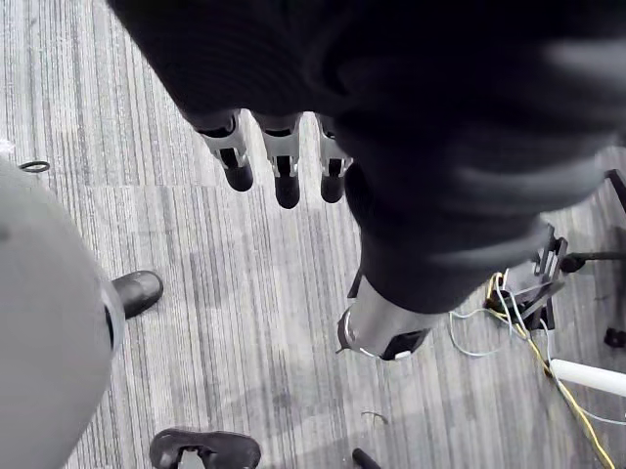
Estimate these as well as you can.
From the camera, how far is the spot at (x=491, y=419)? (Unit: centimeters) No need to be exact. 86 cm.
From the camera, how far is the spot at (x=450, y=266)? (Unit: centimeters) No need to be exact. 8 cm.
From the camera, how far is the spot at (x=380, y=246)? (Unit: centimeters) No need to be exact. 8 cm.
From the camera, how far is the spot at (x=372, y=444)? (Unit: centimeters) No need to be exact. 71 cm.
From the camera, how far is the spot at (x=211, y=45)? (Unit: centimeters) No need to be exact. 6 cm.
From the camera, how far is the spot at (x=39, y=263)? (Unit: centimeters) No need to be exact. 16 cm.
